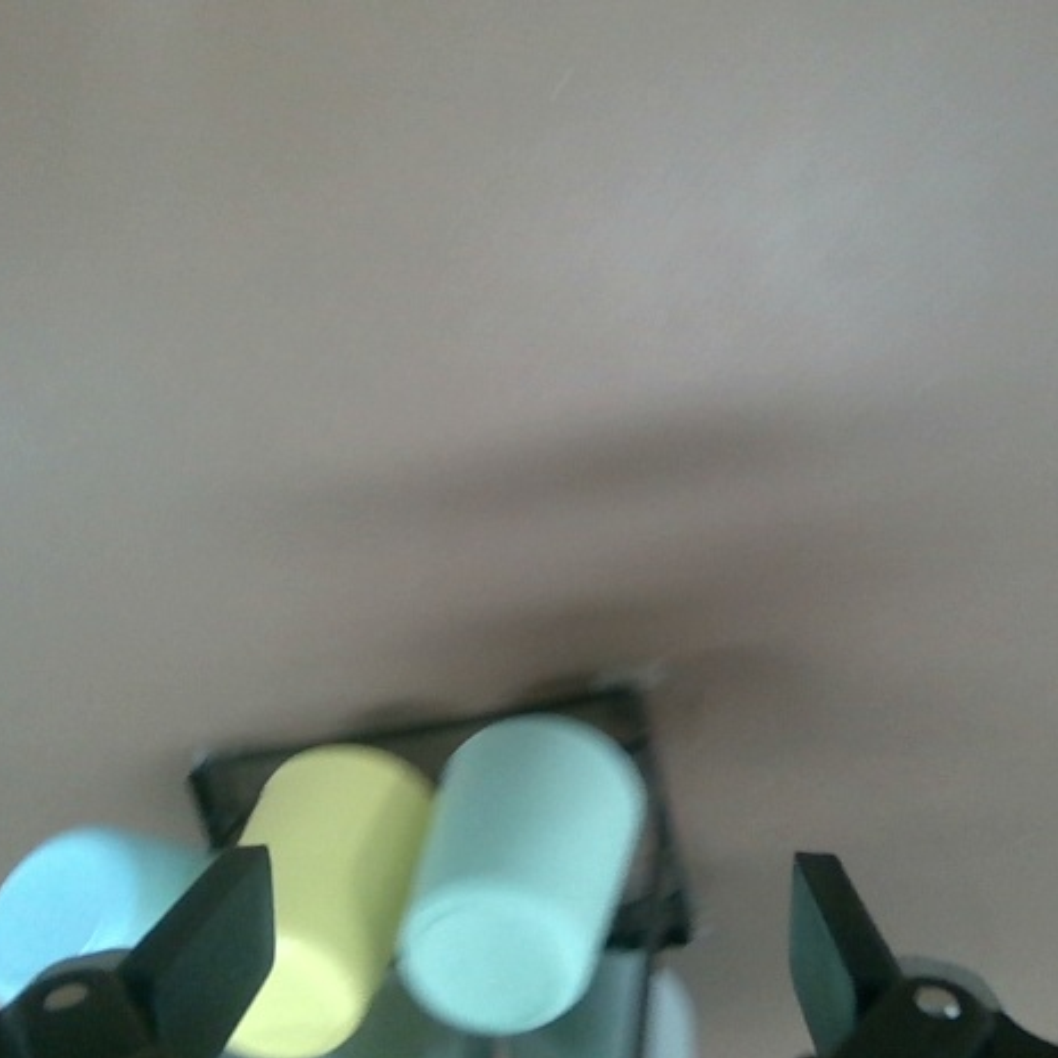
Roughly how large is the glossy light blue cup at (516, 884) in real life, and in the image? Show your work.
True size ≈ 10.5 cm
Opposite edges: (472, 1032), (568, 718)
Size in the image = √((568 − 472)² + (1032 − 718)²) = 328 px
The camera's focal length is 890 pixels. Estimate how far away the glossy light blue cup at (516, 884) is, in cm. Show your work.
Distance from the camera = focal length × true size ÷ size in the image = 890 × 10.5 ÷ 328 = 28.5 cm
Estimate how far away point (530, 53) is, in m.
0.351
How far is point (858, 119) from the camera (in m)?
0.343
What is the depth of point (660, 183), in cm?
35.6
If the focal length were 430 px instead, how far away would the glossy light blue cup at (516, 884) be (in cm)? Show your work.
Distance from the camera = focal length × true size ÷ size in the image = 430 × 10.5 ÷ 328 = 13.8 cm
